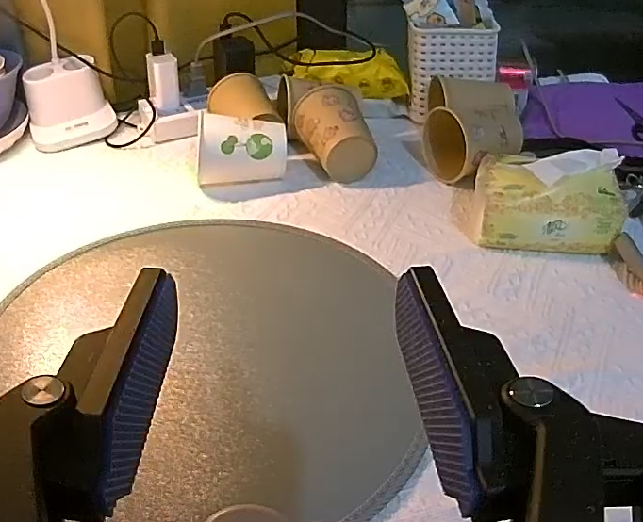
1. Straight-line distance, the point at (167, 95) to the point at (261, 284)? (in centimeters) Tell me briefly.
Measured point to point, the point at (167, 95) and the point at (261, 284) are 29.9 centimeters apart.
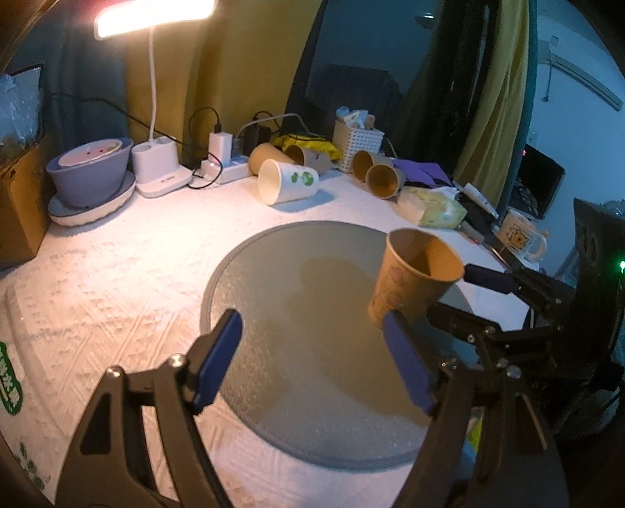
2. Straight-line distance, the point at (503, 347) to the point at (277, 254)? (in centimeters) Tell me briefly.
Measured point to point, the point at (503, 347) and the point at (277, 254) are 24.1 centimeters apart.
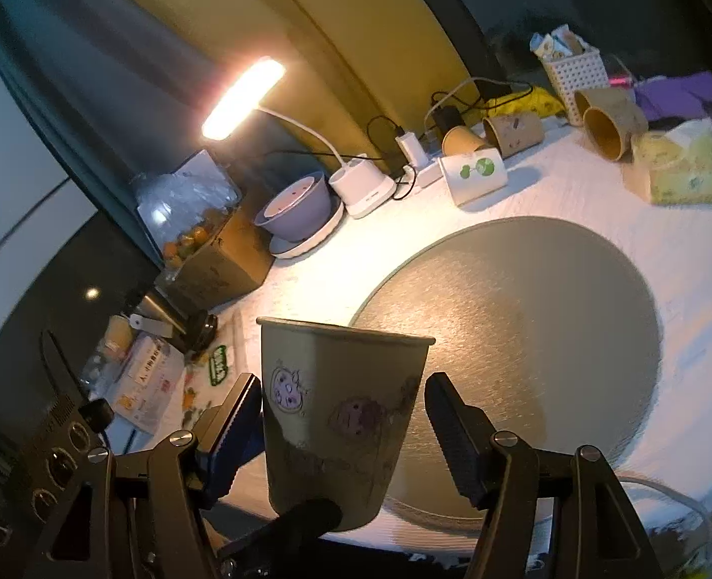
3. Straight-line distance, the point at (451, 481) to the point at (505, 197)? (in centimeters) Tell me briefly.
Measured point to point, the point at (451, 481) and the point at (505, 197) are 33.5 centimeters apart.
